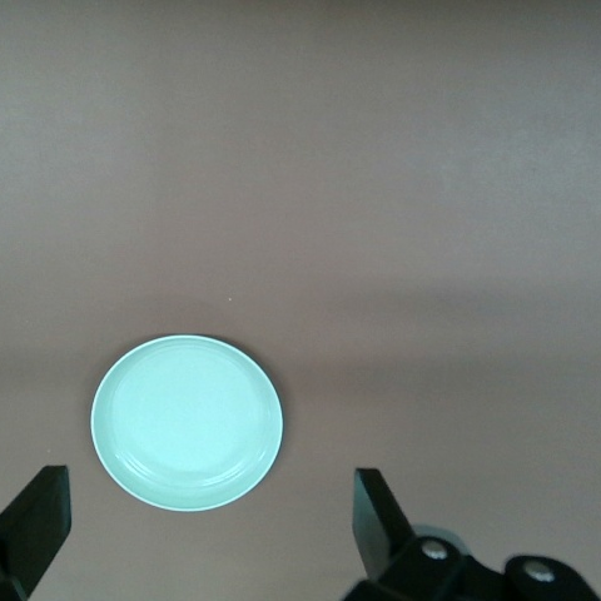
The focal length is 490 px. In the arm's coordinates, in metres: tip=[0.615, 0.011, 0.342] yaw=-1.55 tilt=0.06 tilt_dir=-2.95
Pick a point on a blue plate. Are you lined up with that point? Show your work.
Blue plate: pixel (185, 420)
Where the gripper would land: (231, 303)
Offset right in the image: about -0.051 m
Offset up in the image: about -0.128 m
Image right, in the arm's axes = (cos(yaw), sin(yaw)) = (cos(-1.55), sin(-1.55)) = (0.021, -1.000)
Image up, in the arm's axes = (-sin(yaw), cos(yaw)) = (1.000, 0.021)
Move = offset right * image right + offset up * image up = -0.051 * (0.021, -1.000) + (-0.128) * (1.000, 0.021) = (-0.129, 0.048) m
New position = tip + move = (0.615, 0.011) + (-0.129, 0.048) = (0.486, 0.059) m
Length of the move = sqrt((-0.129)^2 + 0.048^2) = 0.138 m
Lined up (within 0.02 m)? 0.138 >= 0.02, so no
